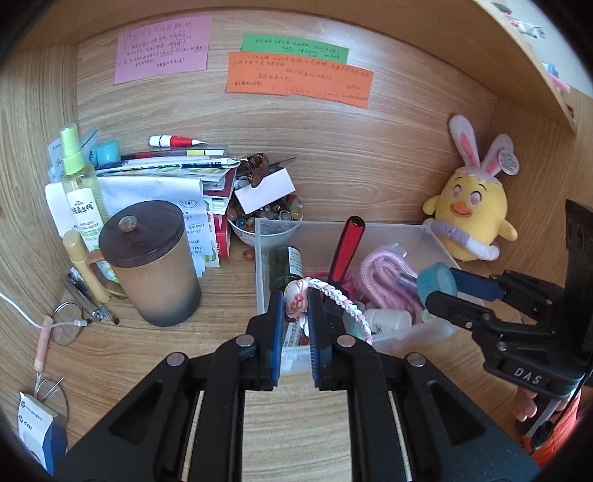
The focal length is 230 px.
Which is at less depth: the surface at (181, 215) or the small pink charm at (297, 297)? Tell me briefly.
The small pink charm at (297, 297) is in front.
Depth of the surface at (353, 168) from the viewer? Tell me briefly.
Roughly 364 millimeters from the viewpoint.
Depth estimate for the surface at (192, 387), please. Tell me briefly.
Around 64 millimeters.
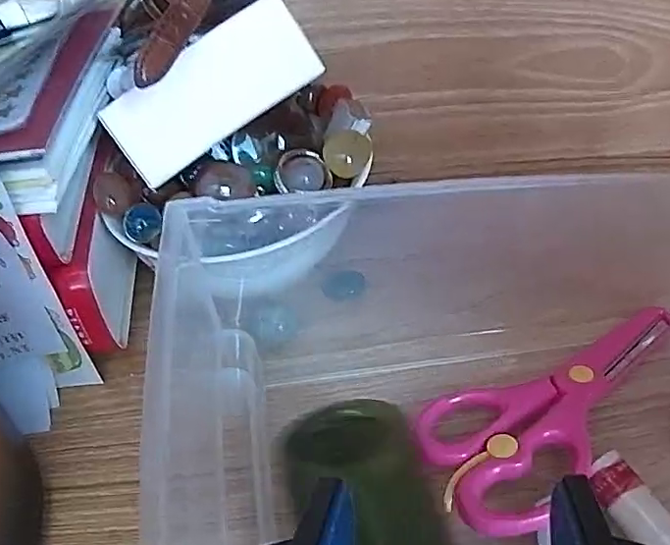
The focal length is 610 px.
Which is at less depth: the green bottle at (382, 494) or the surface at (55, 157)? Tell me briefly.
The green bottle at (382, 494) is in front.
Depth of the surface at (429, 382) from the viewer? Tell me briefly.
Roughly 219 millimeters from the viewpoint.
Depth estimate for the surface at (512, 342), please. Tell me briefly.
Around 228 millimeters.
